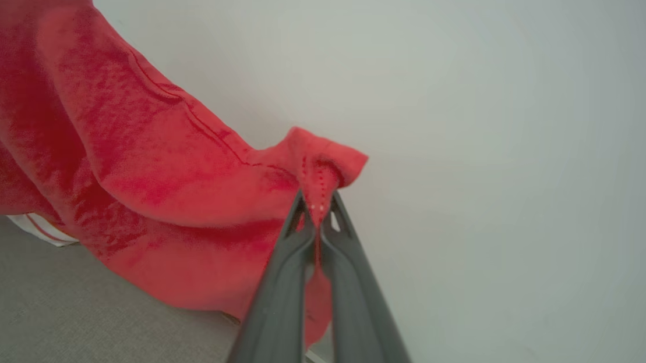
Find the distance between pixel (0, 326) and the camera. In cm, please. About 22.4 cm.
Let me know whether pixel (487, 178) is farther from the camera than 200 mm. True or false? True.
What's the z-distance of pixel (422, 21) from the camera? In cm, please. About 22.1 cm.
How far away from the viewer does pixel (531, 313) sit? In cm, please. About 30.2 cm.
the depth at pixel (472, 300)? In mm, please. About 323 mm.
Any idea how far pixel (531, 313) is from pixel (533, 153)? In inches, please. About 7.2 in.
